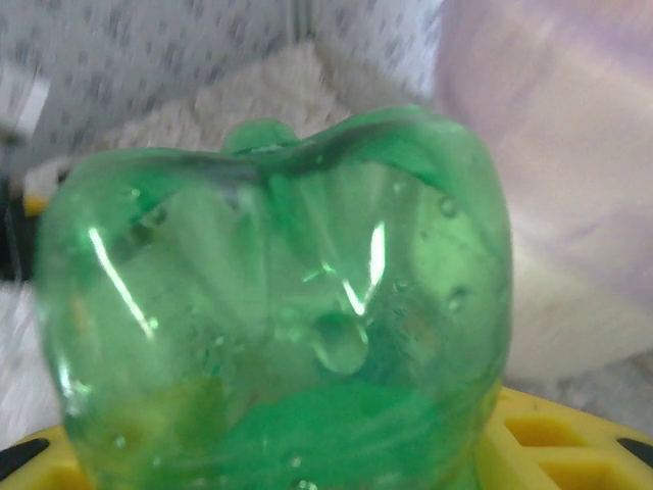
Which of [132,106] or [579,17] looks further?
[132,106]

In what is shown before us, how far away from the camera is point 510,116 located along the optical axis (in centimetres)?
16.7

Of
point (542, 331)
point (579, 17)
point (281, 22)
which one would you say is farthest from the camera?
point (281, 22)

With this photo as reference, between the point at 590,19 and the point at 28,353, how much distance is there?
0.484 meters

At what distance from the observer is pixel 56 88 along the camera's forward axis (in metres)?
0.512

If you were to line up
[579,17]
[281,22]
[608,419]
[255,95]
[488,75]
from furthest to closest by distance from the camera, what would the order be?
[281,22] > [255,95] > [608,419] > [488,75] > [579,17]

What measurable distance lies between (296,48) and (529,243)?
1.955 feet

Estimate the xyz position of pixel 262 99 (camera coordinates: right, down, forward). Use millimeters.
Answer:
(-96, -215, 585)

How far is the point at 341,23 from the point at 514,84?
571 millimetres

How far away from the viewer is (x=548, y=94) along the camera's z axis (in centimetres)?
14.8

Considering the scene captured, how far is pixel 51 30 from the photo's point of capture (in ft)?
1.544

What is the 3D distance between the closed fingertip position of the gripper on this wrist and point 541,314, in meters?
0.198

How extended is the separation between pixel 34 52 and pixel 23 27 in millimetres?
28

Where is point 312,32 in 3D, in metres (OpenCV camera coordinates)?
(-0.027, -0.377, 0.700)

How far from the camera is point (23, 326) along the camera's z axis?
39.3cm

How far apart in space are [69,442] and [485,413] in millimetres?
70

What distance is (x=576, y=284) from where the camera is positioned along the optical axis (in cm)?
18.6

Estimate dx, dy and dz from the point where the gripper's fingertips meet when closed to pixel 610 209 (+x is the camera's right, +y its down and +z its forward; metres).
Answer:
(0.105, -0.049, 0.055)

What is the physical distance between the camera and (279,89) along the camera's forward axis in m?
0.599

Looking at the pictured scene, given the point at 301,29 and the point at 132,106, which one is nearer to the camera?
the point at 132,106

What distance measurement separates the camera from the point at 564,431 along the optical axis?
6.4 centimetres

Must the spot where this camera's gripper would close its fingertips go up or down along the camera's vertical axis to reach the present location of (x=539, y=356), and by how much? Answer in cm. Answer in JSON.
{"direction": "down", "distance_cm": 5.0}

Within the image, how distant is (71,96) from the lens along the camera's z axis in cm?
53.1

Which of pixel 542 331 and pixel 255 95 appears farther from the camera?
pixel 255 95

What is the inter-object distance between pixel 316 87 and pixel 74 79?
32.8 centimetres

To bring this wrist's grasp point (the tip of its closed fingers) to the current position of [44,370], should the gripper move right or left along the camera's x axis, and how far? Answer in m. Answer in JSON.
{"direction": "left", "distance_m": 0.267}

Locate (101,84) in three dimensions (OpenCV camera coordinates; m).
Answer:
(-0.314, -0.223, 0.547)
